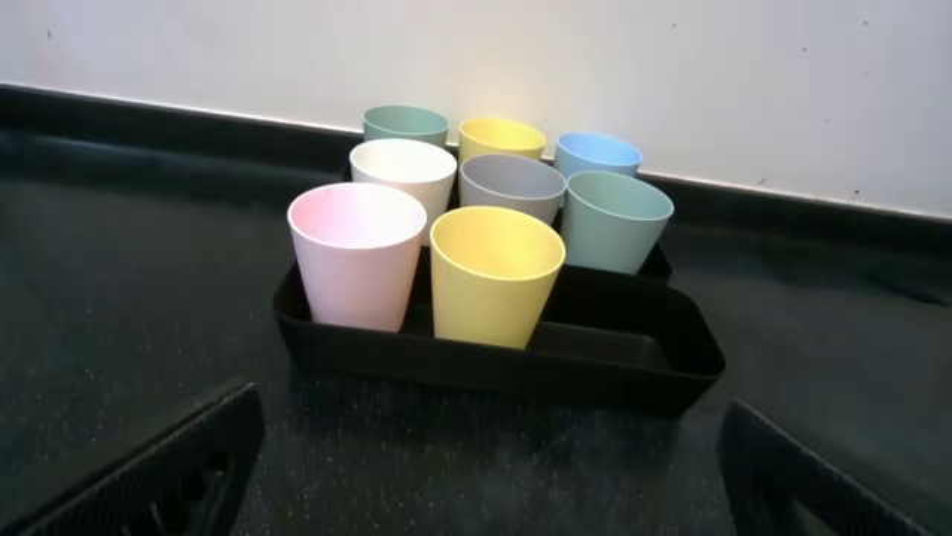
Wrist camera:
Is the yellow cup located at column 497, row 258 the wrong answer to 'which is more to the right in this image, the yellow cup located at column 497, row 258 or the pink cup located at column 354, row 221?'
Answer in JSON.
Answer: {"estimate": "no"}
Exchanging the yellow cup located at column 497, row 258 with the pink cup located at column 354, row 221, does the pink cup located at column 354, row 221 travel toward the image's right or left side? Answer in JSON.
Answer: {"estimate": "right"}
